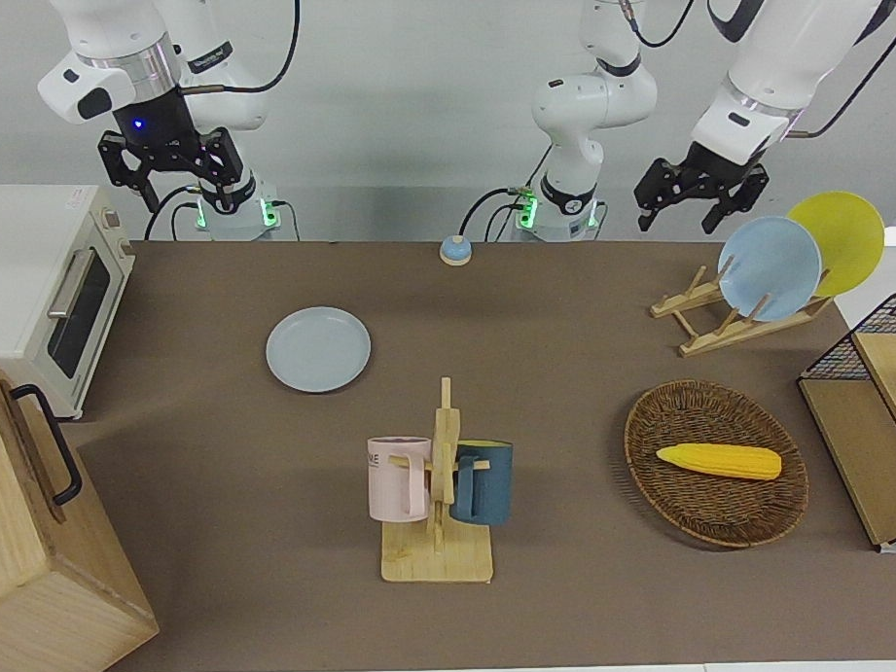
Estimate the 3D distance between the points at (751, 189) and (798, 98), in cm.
15.6
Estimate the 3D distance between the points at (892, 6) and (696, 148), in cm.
21.3
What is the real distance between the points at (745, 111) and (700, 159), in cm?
8.0
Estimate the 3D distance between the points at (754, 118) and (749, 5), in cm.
10.7
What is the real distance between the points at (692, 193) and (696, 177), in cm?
2.0
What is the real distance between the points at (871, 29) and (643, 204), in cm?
27.1
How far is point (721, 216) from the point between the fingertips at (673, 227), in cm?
5.8
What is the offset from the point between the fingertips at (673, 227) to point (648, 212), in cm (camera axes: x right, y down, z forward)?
-5.0, -1.1, -3.8
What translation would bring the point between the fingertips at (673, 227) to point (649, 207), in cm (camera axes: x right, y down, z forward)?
-5.2, -1.5, -4.6
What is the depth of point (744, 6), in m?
0.59
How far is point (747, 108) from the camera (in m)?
0.61
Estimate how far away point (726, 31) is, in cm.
62.5
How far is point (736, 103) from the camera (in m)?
0.62
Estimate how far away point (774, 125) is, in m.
0.61
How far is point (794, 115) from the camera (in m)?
0.62
